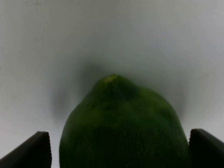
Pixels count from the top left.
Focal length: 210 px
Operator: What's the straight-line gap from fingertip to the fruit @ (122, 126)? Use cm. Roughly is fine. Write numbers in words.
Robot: three centimetres
